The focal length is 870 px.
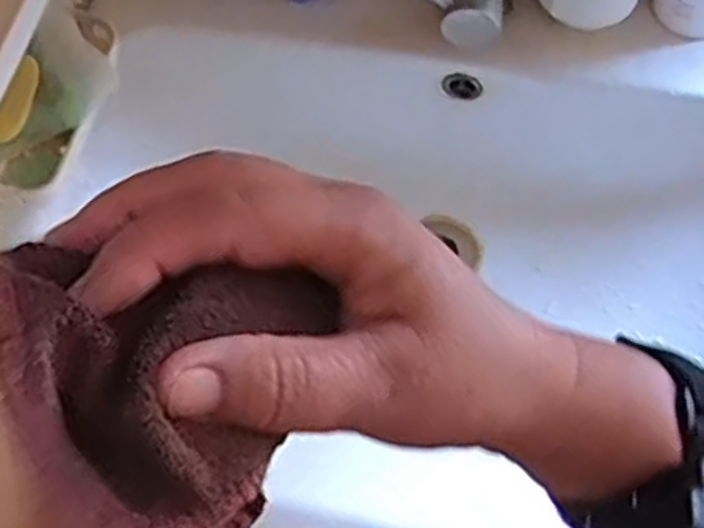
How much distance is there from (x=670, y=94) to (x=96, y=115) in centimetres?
39.7

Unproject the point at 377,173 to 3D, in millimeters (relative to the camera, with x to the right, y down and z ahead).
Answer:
(22, -77, 726)

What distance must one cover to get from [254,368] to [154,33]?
1.827 ft

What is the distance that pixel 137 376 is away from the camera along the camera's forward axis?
0.194 metres

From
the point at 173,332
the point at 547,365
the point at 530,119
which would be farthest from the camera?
the point at 530,119

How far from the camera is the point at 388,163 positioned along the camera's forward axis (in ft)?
2.350

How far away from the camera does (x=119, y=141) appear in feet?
2.222

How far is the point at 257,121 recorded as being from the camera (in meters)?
0.722

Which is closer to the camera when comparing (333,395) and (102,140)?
(333,395)

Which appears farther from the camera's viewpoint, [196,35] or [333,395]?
[196,35]

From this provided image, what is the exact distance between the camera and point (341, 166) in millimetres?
731

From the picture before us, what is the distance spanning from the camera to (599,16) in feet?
1.985

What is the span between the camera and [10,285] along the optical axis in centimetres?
19.4

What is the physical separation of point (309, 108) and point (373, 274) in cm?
50.1

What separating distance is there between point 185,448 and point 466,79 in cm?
50.6

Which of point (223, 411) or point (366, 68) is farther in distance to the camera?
point (366, 68)

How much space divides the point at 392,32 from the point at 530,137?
0.440 feet

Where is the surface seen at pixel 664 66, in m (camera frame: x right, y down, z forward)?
(0.235, -0.149, 0.636)

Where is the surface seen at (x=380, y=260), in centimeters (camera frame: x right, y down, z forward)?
(0.8, -0.1, 22.8)

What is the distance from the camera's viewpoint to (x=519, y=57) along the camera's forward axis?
2.248ft

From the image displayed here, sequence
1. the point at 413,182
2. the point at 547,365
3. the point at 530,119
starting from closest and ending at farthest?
the point at 547,365 < the point at 530,119 < the point at 413,182

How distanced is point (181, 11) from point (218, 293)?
53.2cm

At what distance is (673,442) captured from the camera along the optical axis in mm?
266
